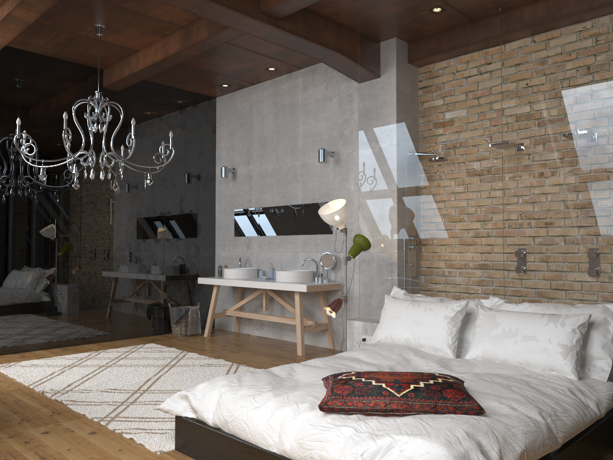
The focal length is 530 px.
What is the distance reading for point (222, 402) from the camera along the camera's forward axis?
2814mm

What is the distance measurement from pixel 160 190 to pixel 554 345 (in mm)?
5356

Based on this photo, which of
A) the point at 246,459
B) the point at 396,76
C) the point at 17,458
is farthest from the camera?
the point at 396,76

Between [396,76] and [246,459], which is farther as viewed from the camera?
[396,76]

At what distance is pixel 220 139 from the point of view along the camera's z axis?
7.70m

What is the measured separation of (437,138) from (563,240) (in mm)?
1325

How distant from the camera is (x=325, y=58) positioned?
5.38 m

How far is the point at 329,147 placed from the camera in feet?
20.3

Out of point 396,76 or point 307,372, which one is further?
point 396,76

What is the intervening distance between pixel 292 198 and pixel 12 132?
10.6 ft

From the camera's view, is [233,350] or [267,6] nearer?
[267,6]

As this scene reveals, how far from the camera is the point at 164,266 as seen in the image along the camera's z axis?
7120 mm

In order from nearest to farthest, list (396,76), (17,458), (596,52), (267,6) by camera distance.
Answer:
(17,458) → (596,52) → (267,6) → (396,76)

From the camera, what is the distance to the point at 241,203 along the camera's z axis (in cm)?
732

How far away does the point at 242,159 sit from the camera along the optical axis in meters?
7.33

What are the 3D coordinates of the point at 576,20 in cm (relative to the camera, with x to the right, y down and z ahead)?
(190, -147, 373)

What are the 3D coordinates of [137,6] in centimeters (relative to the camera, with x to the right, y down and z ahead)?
(-154, -205, 486)

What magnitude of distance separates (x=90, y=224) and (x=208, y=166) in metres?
1.93

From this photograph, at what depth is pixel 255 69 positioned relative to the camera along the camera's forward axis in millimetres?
6557

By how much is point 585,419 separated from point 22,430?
3261mm

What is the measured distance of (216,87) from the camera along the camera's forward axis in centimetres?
729

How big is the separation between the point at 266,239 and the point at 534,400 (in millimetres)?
4649

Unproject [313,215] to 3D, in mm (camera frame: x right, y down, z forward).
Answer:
(89, -175, 6333)
